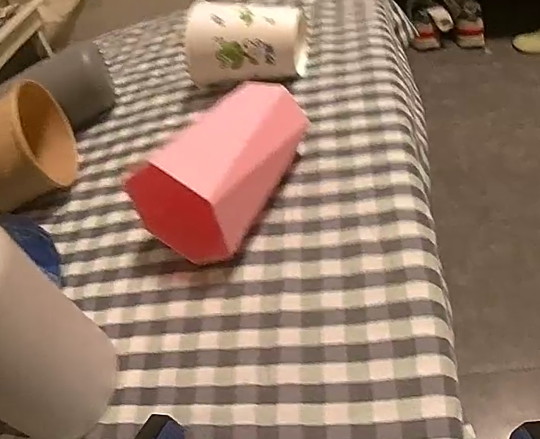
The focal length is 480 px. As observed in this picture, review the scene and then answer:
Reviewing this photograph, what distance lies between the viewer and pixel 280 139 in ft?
0.85

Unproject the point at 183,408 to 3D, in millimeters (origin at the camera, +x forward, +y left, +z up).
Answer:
(205, 41, -84)

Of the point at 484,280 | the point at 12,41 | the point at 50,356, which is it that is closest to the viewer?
the point at 50,356

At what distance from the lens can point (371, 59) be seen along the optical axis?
1.171 feet

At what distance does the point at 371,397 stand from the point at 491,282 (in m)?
0.67

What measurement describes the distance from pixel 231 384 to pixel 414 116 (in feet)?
0.77

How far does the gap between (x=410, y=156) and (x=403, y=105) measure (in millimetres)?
58

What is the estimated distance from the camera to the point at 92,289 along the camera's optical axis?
0.27 meters

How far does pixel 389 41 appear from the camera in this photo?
14.99 inches

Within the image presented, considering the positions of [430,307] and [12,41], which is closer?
[430,307]

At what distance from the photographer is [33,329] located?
0.17 m

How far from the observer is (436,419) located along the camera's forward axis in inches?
6.73

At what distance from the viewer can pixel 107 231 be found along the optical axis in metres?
0.30

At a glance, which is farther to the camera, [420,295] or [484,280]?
[484,280]

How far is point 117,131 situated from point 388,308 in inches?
10.69

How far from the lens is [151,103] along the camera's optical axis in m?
0.40

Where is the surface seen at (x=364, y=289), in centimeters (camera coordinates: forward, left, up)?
(22.1, -4.4, -3.3)

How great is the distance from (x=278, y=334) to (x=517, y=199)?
2.662ft

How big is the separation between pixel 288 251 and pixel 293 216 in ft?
0.08

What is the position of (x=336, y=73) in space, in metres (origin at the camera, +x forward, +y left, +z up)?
(0.353, -0.047, 0.111)

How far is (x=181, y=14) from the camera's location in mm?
525

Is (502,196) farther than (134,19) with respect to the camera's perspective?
No

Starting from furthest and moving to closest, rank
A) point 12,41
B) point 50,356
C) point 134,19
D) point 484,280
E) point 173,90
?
point 134,19, point 12,41, point 484,280, point 173,90, point 50,356
